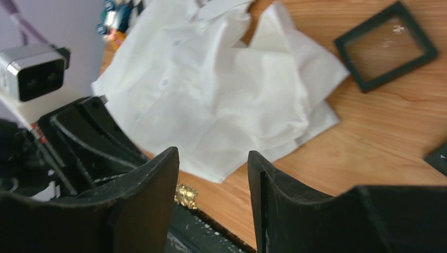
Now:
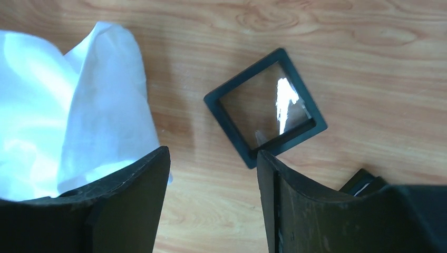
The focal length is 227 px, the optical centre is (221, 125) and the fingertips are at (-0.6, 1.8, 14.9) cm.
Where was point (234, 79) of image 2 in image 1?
[352, 31]
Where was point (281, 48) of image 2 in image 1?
[398, 1]
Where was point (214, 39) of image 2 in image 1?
[347, 10]
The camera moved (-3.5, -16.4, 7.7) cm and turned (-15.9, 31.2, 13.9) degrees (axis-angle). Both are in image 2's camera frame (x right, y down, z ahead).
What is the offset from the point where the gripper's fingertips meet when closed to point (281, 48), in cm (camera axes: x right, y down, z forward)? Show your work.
Match in image 1: (398, 1)
Lens distortion: small
With the camera's turn undone = (398, 1) rotated by (15.9, -31.2, -13.9) degrees = (226, -85)
Parallax in y = -85 − 48 = -133 px
Pixels from centre = -85 − 125 = -210 px
Depth = (focal length × move down − pixels from centre × move ahead) / parallax = (227 × (-16.4) − (-210) × 7.7) / (-133) = (-3722.8 − (-1617)) / (-133) = -2105.8 / (-133) = 15.8 cm
Right of the camera = (x − centre x) × depth / focal length = (281 − 221) × 15.8 / 227 = 4.2 cm
Down from the camera = (y − centre y) × depth / focal length = (48 − 125) × 15.8 / 227 = -5.4 cm
From the fingertips = (right, down, depth) − fingertips = (4.2, -5.4, 15.8) − (-0.6, 1.8, 14.9) = (4.8, -7.2, 0.9) cm
Would the fingertips close on that exact spot? no
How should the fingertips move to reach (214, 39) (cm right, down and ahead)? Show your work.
Match in image 1: (347, 10)
Lens distortion: small
With the camera's turn undone = (347, 10) rotated by (15.9, -31.2, -13.9) degrees = (183, -81)
Parallax in y = -81 − 39 = -120 px
Pixels from centre = -81 − 125 = -206 px
Depth = (focal length × move down − pixels from centre × move ahead) / parallax = (227 × (-16.4) − (-206) × 7.7) / (-120) = (-3722.8 − (-1586.2)) / (-120) = -2136.6 / (-120) = 17.8 cm
Right of the camera = (x − centre x) × depth / focal length = (214 − 221) × 17.8 / 227 = -0.5 cm
Down from the camera = (y − centre y) × depth / focal length = (39 − 125) × 17.8 / 227 = -6.7 cm
From the fingertips = (right, down, depth) − fingertips = (-0.5, -6.7, 17.8) − (-0.6, 1.8, 14.9) = (0.1, -8.5, 2.9) cm
Would the fingertips close on that exact spot? no
